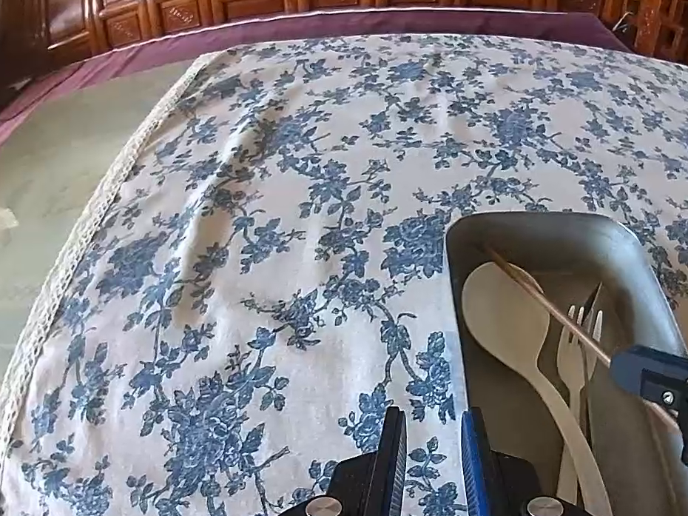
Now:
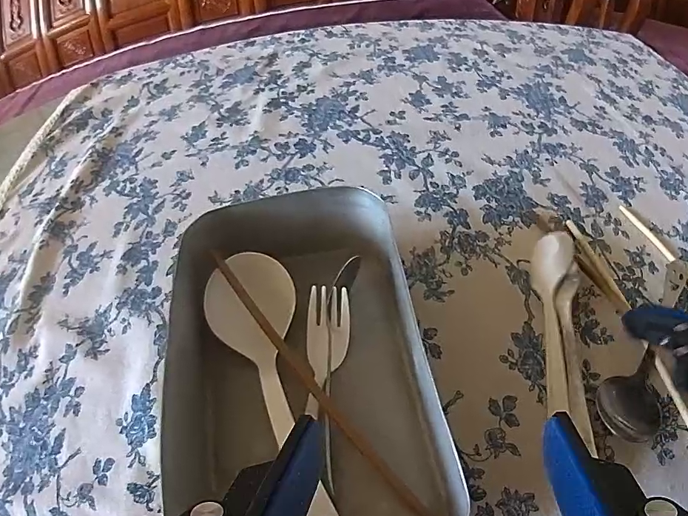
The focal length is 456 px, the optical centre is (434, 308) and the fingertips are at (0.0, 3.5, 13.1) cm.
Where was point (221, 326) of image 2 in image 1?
[481, 333]
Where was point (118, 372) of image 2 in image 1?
[336, 367]
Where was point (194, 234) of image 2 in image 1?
[455, 233]
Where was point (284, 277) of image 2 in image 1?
[539, 293]
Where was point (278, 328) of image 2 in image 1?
[537, 342]
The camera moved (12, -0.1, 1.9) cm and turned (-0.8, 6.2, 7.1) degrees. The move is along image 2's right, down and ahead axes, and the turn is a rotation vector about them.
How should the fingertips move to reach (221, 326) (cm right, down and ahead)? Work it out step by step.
Match in image 1: (481, 333)
Lens distortion: too large to triangulate
Depth by eye ≈ 24.0 cm
Right of the camera ≈ -12.2 cm
Down from the camera ≈ 1.0 cm
Offset = (right, down, depth) - fingertips = (-12.2, 1.0, 24.0) - (0.0, 3.5, 13.1) = (-12.2, -2.5, 10.9) cm
If I closed now, would that point be between the fingertips? no
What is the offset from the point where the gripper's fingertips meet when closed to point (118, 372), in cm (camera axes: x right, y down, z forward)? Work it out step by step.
Match in image 1: (336, 367)
Lens distortion: too large to triangulate
Depth by eye ≈ 23.7 cm
Right of the camera ≈ -20.1 cm
Down from the camera ≈ 4.1 cm
Offset = (right, down, depth) - fingertips = (-20.1, 4.1, 23.7) - (0.0, 3.5, 13.1) = (-20.1, 0.6, 10.6) cm
If I closed now, would that point be between the fingertips? no
